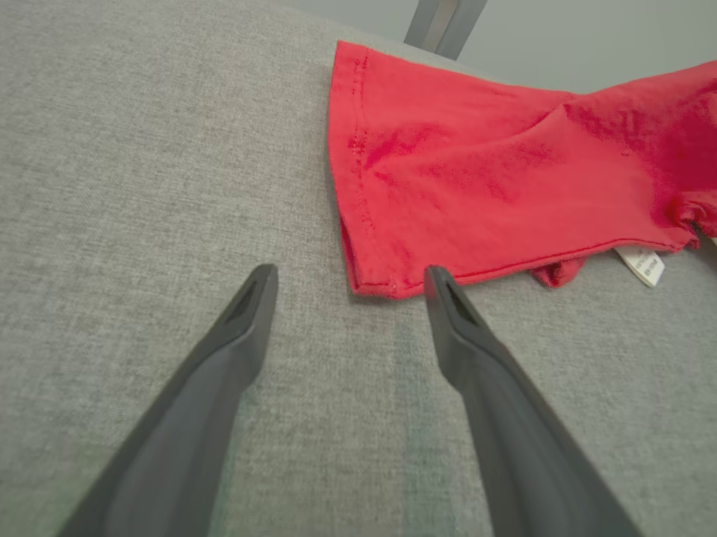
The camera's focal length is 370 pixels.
Query: Quick one: depth of the surface at 680,126? Roughly is fine. Answer in a sentence.
Result: The surface at 680,126 sits about 23 cm away.
Query: which one is more distant the surface at 154,110 or the surface at 326,463
Answer in a sentence.
Result: The farther one is the surface at 154,110.
Query: Depth of the surface at 695,509 from the viewer? Roughly is fine. Tell me briefly.
Result: About 12 cm from the camera.
Query: Camera distance of the surface at 574,457? Roughly is fine. Tell me briefly.
Result: 6 cm from the camera.
Query: Is the surface at 262,242 less than 24 cm from the camera? (Y/N)
Result: Y
Query: Find the real distance, not the image one, between the surface at 626,274 and the surface at 574,457. Roughly is fine. Tell me briefly.
Result: approx 15 cm
Query: Now find how far the surface at 680,126 is from the surface at 262,242. Roughly is fine. Answer in a sentence.
Result: The distance is about 27 cm.
Query: Report the depth value at the surface at 626,274. Roughly is fine. Answer in a sentence.
Result: It's 18 cm away.
